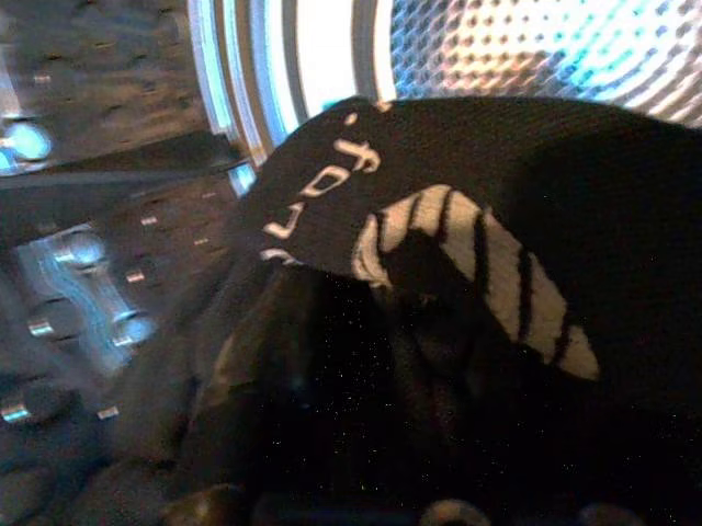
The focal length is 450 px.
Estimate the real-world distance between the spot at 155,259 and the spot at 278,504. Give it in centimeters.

30.1

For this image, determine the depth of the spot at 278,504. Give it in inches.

2.7

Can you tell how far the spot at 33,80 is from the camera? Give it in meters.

0.286

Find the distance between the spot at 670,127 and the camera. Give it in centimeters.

7.2

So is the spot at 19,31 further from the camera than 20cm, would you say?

Yes

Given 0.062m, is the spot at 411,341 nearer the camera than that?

No

